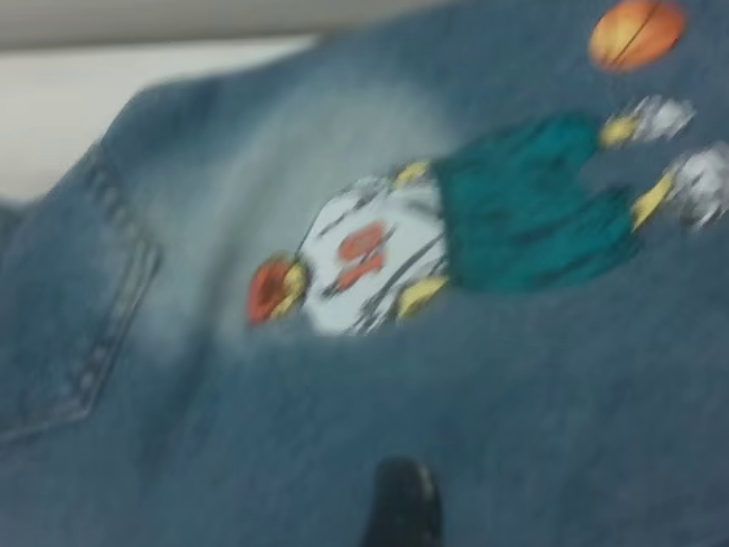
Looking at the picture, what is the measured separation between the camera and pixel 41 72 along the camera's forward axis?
571mm

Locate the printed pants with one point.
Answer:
[456,239]

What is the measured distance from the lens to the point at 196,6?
1.675ft

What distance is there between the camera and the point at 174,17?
525mm

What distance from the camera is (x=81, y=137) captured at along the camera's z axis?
522 mm

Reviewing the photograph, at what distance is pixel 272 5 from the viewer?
1.601ft

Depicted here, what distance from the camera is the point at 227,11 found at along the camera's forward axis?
505 millimetres

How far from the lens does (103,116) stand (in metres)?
0.516
